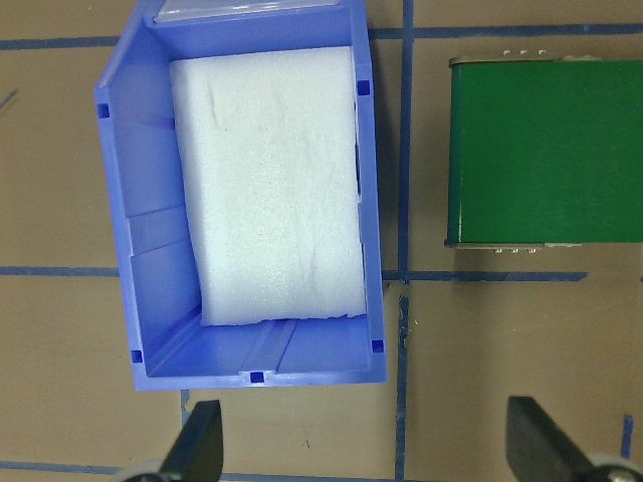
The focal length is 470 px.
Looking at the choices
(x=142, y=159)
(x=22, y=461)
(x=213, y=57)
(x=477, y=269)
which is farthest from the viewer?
(x=22, y=461)

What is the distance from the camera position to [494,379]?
1.624 ft

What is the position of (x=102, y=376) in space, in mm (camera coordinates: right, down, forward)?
(-250, 150, 525)

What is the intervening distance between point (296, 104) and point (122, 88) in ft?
0.492

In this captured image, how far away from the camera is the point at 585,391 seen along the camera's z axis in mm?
490

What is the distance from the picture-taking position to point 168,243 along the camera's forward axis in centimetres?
41.9

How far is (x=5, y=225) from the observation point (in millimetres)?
505

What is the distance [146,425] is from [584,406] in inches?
18.97

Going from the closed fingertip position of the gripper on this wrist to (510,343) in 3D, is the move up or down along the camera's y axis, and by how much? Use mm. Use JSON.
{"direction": "down", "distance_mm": 49}

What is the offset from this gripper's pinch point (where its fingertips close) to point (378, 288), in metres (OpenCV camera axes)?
(0.028, -0.023, 0.188)

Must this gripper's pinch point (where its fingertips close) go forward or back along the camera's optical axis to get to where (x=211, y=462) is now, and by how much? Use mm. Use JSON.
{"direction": "back", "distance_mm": 28}

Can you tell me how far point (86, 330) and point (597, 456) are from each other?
1.876 feet

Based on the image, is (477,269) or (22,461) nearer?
(477,269)

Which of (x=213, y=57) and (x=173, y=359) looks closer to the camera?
(x=173, y=359)

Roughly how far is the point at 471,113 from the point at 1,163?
18.83 inches

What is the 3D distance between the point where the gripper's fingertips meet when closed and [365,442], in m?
0.393

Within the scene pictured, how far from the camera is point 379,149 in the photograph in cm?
46.5

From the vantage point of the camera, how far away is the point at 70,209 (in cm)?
49.7

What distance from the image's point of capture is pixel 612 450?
49.9 cm

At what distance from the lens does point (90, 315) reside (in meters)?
0.515

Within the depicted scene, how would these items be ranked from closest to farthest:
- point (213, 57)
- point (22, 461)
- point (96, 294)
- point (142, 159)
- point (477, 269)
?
1. point (142, 159)
2. point (213, 57)
3. point (477, 269)
4. point (96, 294)
5. point (22, 461)

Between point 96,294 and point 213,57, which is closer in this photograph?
point 213,57

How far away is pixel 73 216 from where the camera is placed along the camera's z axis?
1.634 feet

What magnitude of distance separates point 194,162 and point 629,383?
1.637 ft

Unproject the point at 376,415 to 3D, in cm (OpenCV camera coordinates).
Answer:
(5.7, 18.9, 51.0)

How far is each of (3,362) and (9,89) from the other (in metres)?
0.302

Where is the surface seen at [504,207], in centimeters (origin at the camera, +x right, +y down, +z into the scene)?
(15.3, -3.0, 39.6)
